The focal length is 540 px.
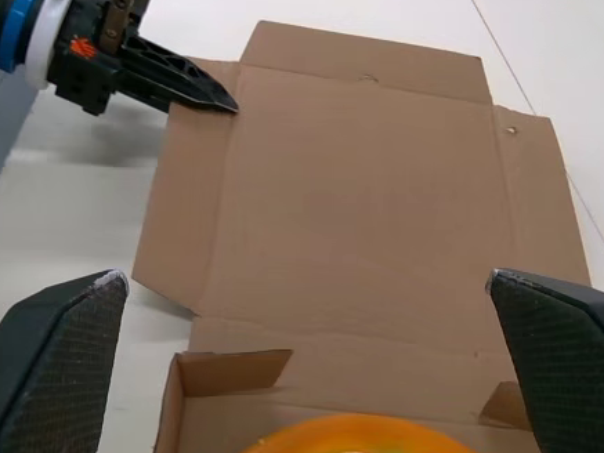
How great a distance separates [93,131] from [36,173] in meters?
0.050

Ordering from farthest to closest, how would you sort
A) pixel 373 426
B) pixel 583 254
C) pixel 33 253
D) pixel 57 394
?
pixel 583 254
pixel 33 253
pixel 373 426
pixel 57 394

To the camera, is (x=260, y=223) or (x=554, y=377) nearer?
(x=554, y=377)

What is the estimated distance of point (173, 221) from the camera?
285 millimetres

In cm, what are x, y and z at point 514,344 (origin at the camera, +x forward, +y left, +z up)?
(9.7, -3.7, -2.1)

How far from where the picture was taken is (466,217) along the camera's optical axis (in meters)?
0.342

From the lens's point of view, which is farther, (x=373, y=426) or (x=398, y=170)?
(x=398, y=170)

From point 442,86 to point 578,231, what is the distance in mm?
137

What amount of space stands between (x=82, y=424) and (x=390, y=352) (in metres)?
0.221

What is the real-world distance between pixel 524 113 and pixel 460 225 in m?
0.134

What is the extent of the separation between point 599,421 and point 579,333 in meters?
0.012

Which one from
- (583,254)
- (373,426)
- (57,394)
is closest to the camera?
(57,394)

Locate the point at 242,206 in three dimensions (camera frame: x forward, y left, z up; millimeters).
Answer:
(304, 34, 11)

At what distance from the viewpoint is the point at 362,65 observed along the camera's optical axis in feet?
1.271

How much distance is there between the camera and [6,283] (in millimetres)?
276

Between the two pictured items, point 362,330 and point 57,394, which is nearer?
point 57,394

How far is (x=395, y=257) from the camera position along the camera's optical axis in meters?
0.313

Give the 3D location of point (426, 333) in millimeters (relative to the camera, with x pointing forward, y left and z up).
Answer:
(289, -65, -57)

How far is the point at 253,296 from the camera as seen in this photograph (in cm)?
28.3

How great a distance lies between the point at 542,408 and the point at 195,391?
181 mm

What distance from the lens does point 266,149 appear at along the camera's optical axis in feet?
1.070

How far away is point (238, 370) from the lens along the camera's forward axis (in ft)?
0.776

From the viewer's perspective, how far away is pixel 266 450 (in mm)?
223
